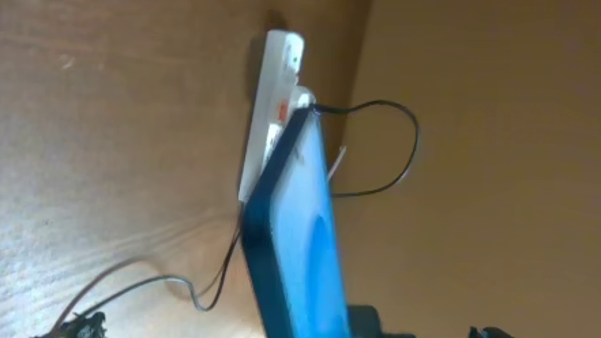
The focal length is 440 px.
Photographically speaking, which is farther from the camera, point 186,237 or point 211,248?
point 211,248

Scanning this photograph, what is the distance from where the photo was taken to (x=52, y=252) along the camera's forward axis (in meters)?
0.300

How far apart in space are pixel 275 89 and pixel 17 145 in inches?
11.52

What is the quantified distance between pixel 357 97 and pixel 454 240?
0.330 meters

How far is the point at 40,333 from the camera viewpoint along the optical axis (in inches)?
12.05

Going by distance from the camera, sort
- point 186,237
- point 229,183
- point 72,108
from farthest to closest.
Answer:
point 229,183, point 186,237, point 72,108

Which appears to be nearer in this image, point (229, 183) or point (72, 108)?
point (72, 108)

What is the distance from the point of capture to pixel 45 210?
0.286 metres

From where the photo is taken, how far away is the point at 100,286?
0.351 m

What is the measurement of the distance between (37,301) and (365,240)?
0.682 metres

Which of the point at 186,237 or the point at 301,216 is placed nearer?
the point at 301,216

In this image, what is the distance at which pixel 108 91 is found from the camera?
0.313 m

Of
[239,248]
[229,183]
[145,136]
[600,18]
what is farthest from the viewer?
[600,18]

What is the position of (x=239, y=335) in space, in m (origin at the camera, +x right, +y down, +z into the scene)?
(-0.095, 0.258, 0.671)

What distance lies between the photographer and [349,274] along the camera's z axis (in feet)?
3.026

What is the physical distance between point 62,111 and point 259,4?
26.1 centimetres

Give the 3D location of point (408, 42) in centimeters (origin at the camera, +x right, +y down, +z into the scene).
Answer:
(19.9, -23.2, 83.4)

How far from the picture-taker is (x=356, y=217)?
2.964 ft

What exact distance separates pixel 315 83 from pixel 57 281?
0.472 m

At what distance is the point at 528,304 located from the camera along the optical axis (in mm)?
787

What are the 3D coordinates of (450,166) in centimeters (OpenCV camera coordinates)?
(27.6, -0.3, 82.1)

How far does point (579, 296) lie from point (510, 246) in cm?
13.8

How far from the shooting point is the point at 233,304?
616 mm
